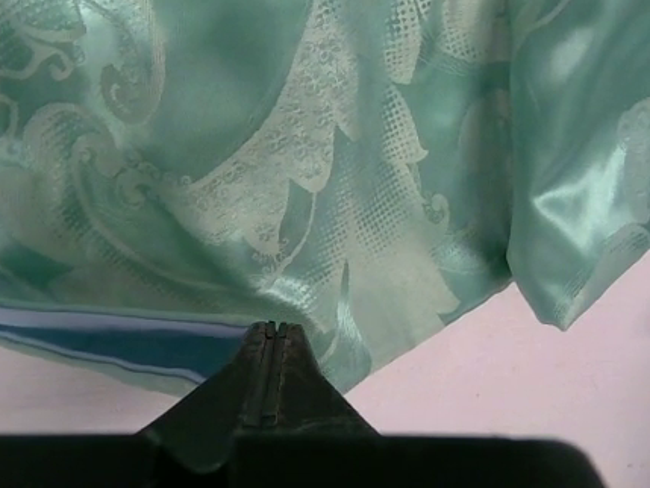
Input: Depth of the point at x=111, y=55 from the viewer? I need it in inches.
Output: 6.9 inches
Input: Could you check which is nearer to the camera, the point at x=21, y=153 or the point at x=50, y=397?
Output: the point at x=21, y=153
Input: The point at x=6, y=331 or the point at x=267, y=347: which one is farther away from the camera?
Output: the point at x=6, y=331
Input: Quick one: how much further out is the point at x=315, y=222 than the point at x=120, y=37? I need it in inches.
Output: 1.8 inches
